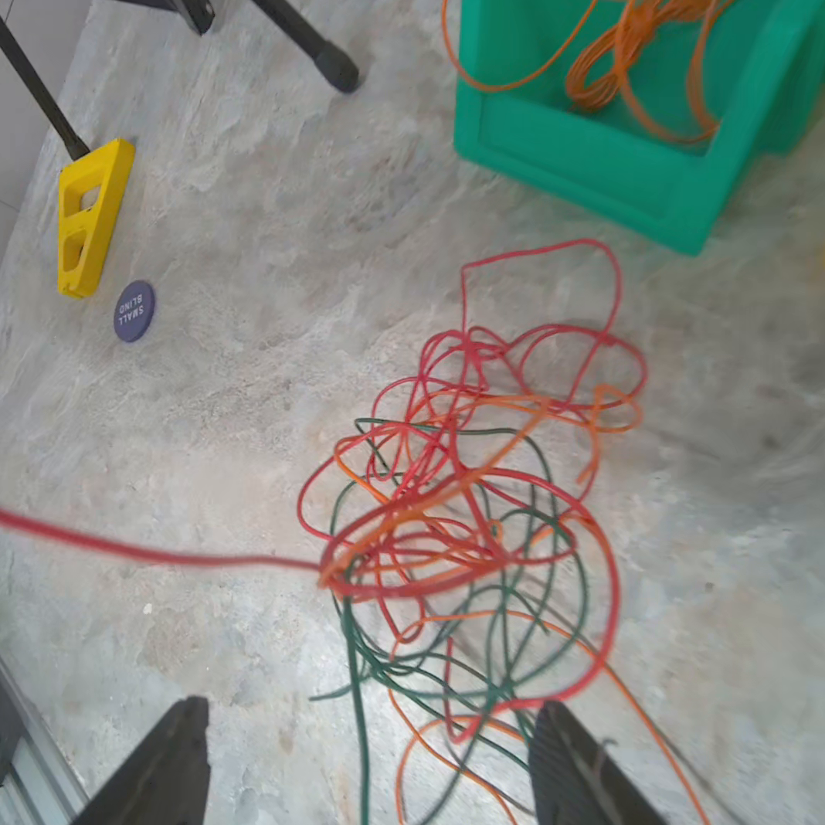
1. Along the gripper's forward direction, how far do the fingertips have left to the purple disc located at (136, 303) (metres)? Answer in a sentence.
The approach depth from the fingertips to the purple disc located at (136, 303) is about 0.361 metres.
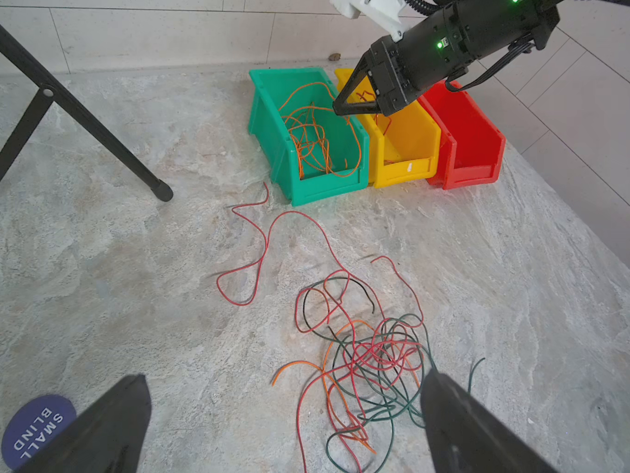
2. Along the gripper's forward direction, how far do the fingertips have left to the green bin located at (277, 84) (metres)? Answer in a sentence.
The approach depth from the fingertips to the green bin located at (277, 84) is about 0.405 metres.
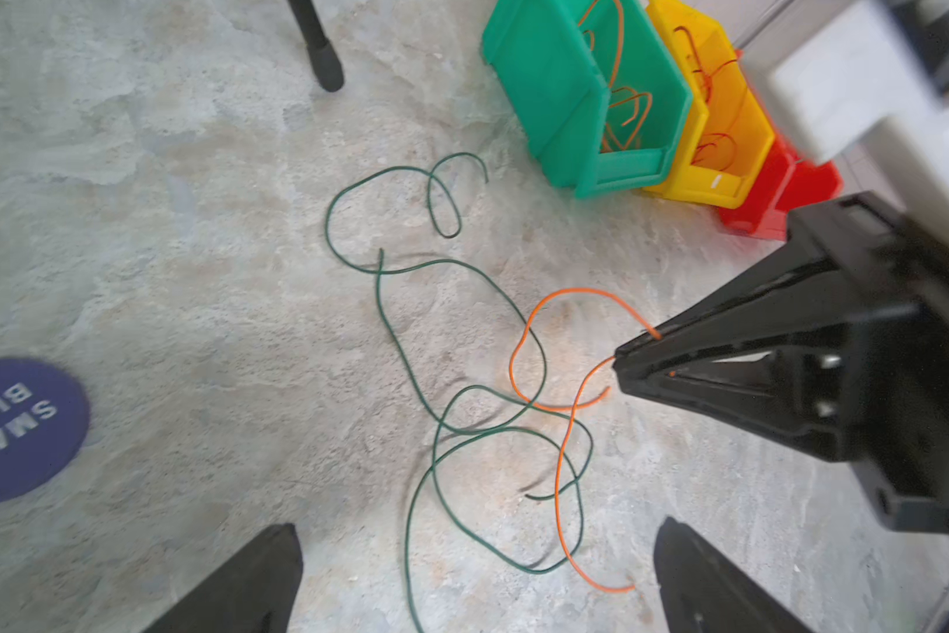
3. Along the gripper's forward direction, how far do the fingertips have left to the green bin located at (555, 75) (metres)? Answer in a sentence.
The approach depth from the fingertips to the green bin located at (555, 75) is about 0.264 metres.
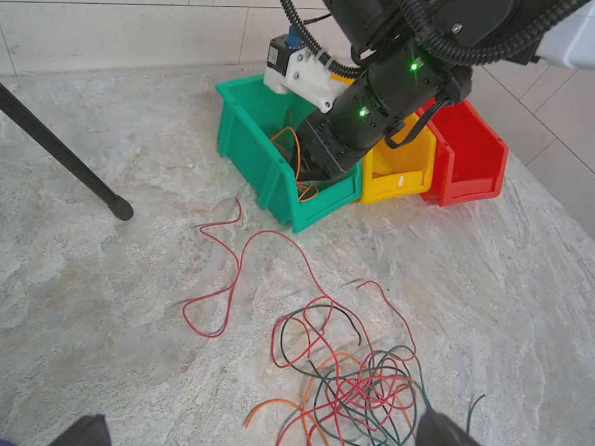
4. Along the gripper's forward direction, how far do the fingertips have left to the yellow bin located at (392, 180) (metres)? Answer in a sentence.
The approach depth from the fingertips to the yellow bin located at (392, 180) is about 0.367 metres.
